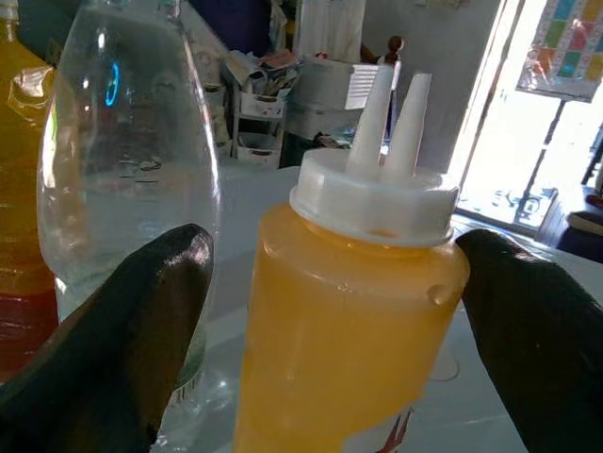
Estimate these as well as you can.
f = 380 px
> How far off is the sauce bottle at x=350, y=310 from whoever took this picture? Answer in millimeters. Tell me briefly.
Around 76mm.
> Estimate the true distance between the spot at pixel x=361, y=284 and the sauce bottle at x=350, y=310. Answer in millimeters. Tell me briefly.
roughly 6mm
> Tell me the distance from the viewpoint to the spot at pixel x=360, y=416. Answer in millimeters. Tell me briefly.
Its depth is about 93mm.
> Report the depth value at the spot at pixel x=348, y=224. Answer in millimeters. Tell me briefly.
76mm.
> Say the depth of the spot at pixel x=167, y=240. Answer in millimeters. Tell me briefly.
The depth is 83mm.
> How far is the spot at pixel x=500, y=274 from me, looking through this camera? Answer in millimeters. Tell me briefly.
It's roughly 80mm from the lens.
